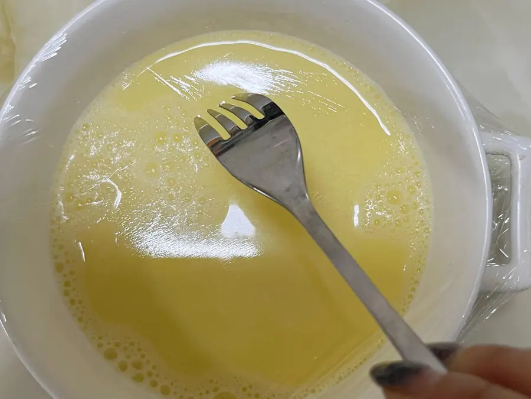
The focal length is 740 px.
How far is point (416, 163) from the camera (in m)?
0.270
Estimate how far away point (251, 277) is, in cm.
25.6
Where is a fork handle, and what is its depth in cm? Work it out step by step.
Position in the image: (365, 289)
Edges: (297, 204), (439, 372)
Size in pixels = √((439 - 297)² + (372 - 204)²) = 220 px
Actual size ≈ 6.1 cm
Depth = focal length · actual size / size in pixels = 740 · 6.1 / 220 = 20.5 cm
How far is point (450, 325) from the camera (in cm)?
22.9
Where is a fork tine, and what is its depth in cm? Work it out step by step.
Position in the image: (254, 100)
Edges: (232, 96), (271, 102)
Size in pixels = √((271 - 232)² + (102 - 96)²) = 39 px
Actual size ≈ 1.3 cm
Depth = focal length · actual size / size in pixels = 740 · 1.3 / 39 = 24.7 cm
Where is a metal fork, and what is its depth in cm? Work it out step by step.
Position in the image: (288, 188)
Edges: (222, 103), (437, 370)
Size in pixels = √((437 - 222)² + (370 - 103)²) = 343 px
Actual size ≈ 10.8 cm
Depth = focal length · actual size / size in pixels = 740 · 10.8 / 343 = 23.3 cm
